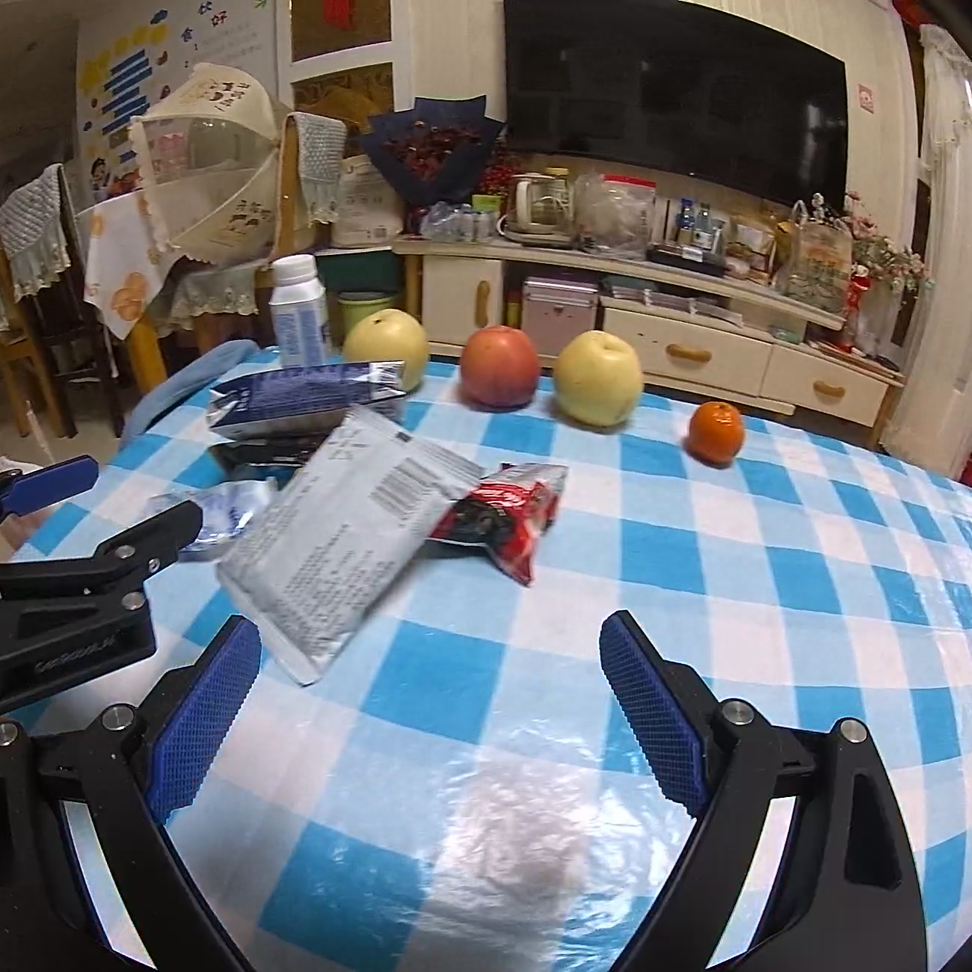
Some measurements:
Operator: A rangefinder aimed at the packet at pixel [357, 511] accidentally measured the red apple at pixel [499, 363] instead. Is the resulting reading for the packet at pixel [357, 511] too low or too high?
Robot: too high
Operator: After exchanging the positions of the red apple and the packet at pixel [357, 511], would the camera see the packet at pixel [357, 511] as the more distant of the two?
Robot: yes
